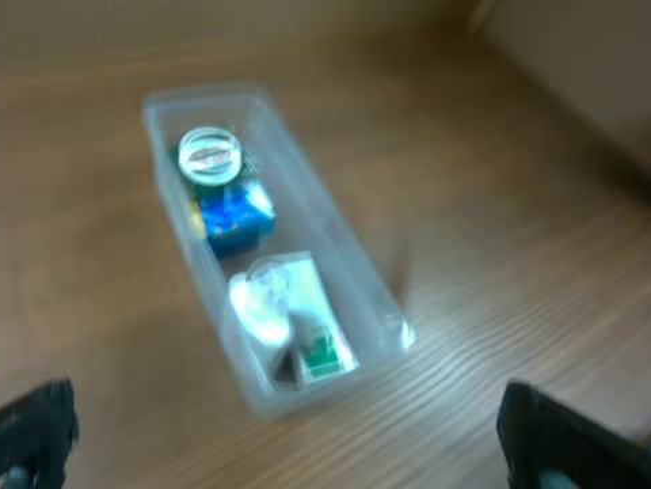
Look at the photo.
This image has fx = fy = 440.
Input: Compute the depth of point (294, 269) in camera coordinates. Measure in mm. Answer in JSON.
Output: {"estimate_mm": 422}
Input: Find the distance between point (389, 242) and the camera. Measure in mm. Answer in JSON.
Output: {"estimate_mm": 524}
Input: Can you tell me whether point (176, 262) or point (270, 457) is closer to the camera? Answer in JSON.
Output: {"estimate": "point (270, 457)"}
